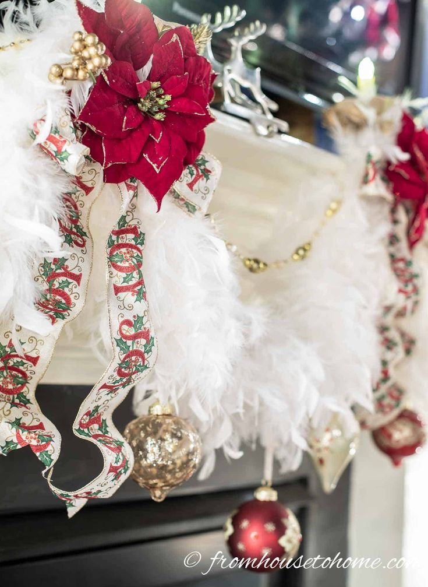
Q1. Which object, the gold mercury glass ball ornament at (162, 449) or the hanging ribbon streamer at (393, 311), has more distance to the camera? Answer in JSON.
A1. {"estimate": "hanging ribbon streamer"}

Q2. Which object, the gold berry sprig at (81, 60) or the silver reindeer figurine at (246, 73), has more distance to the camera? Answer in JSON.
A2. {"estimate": "silver reindeer figurine"}

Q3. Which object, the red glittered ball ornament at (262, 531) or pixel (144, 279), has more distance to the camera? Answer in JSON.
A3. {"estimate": "red glittered ball ornament at (262, 531)"}

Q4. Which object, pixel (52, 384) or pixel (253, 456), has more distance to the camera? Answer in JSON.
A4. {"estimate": "pixel (253, 456)"}

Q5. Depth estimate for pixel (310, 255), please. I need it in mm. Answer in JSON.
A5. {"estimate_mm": 1149}

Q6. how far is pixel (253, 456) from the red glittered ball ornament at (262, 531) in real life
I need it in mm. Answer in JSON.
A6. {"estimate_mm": 213}

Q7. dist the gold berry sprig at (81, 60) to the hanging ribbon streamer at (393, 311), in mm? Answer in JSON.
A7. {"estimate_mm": 567}

